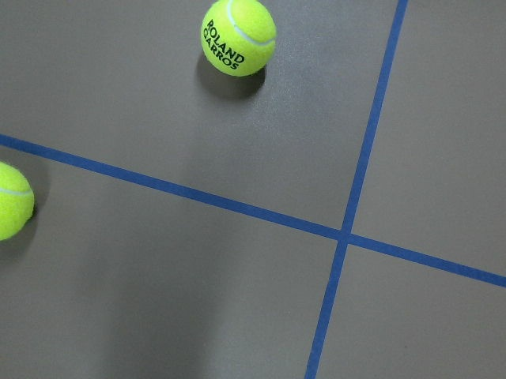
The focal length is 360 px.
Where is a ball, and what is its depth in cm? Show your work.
Pixel: (238, 33)
Edge pixels: (201, 38), (274, 38)
Apparent size = 274 - 201 = 73 px
True size: about 6.5 cm
Depth = focal length * true size / apparent size = 360 * 6.5 / 73 = 32.1 cm
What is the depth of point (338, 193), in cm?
35.8
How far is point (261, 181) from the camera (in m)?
0.355
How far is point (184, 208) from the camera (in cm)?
34.7
